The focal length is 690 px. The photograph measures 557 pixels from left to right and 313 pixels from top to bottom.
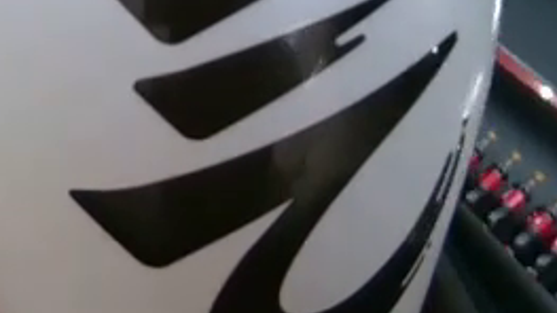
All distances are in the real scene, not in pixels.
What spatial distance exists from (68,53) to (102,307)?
0.03m

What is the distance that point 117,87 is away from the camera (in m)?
0.06

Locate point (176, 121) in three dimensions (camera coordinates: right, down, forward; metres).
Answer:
(-0.009, -0.003, 0.063)

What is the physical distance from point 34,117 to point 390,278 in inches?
1.67

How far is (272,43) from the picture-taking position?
0.205 feet

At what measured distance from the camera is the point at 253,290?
0.07 m

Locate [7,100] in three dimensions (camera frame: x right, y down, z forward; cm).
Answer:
(-2.6, -0.5, 6.3)

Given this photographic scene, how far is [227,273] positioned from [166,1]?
28mm

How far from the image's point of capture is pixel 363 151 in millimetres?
70

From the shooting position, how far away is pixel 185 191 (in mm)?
66

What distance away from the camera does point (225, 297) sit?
72mm

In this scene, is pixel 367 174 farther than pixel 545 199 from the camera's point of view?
No

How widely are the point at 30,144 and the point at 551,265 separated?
193.9 cm

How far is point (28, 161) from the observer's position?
6.5 centimetres

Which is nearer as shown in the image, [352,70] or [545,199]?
[352,70]

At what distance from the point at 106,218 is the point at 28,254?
0.037 ft

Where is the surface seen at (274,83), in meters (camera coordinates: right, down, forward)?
(-0.001, -0.006, 0.064)

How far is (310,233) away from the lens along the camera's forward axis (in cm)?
7.2

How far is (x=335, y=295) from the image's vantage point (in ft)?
0.25

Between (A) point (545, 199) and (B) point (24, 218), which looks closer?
(B) point (24, 218)
